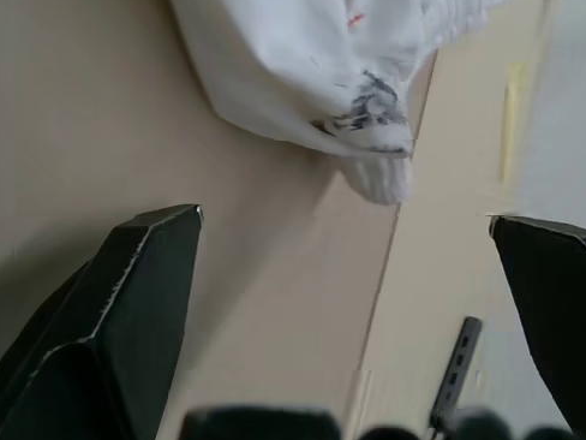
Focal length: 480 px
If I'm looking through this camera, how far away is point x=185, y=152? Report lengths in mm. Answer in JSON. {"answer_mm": 104}
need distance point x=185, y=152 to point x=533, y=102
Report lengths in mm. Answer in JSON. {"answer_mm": 626}
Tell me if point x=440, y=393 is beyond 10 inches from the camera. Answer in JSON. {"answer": true}
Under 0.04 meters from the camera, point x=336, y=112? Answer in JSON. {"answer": false}
